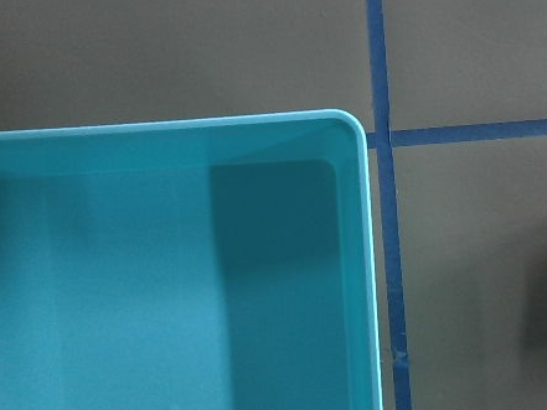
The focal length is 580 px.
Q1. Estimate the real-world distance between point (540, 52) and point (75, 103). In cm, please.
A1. 29.0 cm

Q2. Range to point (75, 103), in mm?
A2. 372 mm

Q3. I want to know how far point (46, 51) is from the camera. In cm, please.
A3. 37.4 cm

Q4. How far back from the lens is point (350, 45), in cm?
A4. 35.9 cm

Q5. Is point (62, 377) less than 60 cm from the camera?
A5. yep

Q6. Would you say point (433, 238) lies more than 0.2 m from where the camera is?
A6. yep

